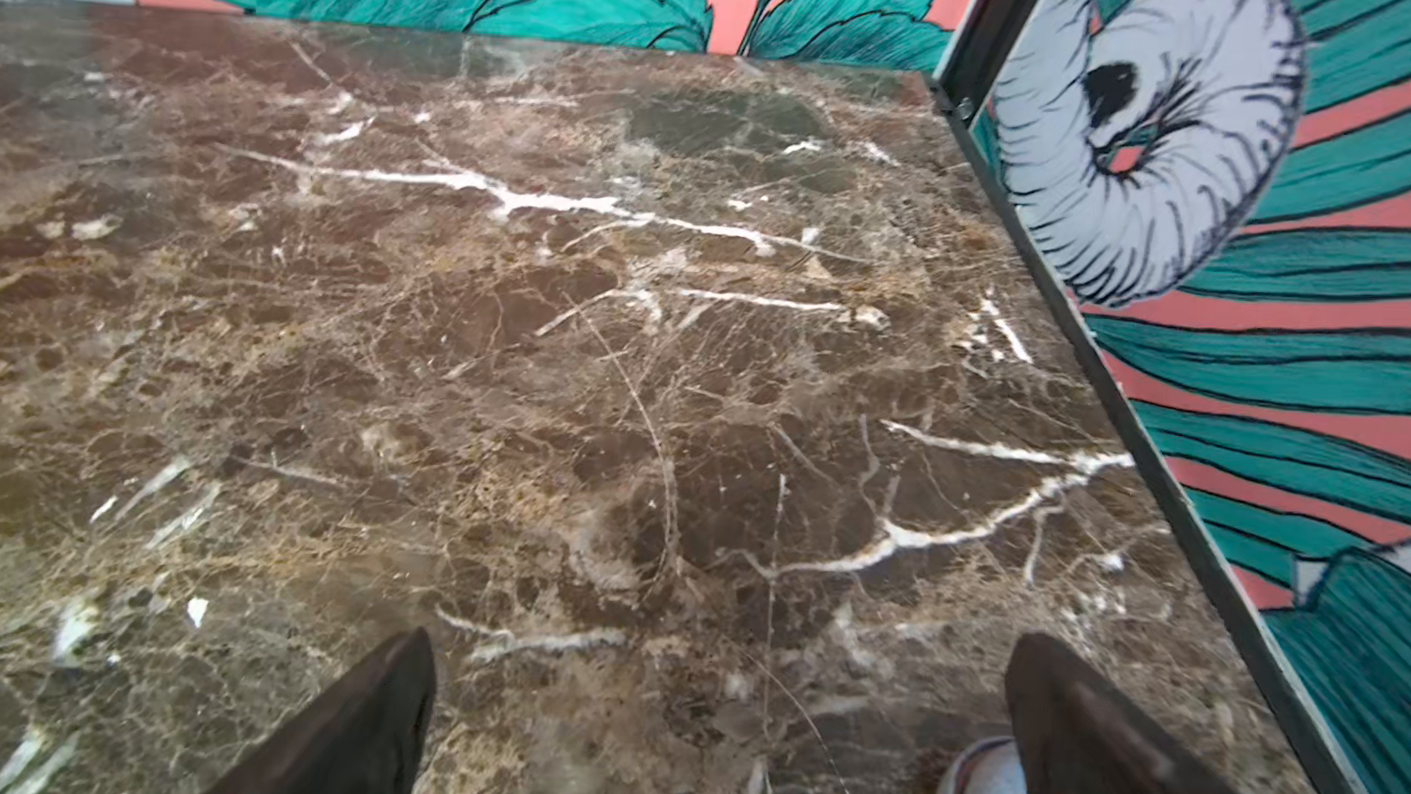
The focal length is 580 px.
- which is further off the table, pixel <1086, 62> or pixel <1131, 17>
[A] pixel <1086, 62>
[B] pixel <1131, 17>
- B
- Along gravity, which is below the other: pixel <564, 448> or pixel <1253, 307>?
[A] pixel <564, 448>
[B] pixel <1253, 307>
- A
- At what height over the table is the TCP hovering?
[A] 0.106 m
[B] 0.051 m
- A
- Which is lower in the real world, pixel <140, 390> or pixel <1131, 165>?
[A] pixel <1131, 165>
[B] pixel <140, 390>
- B
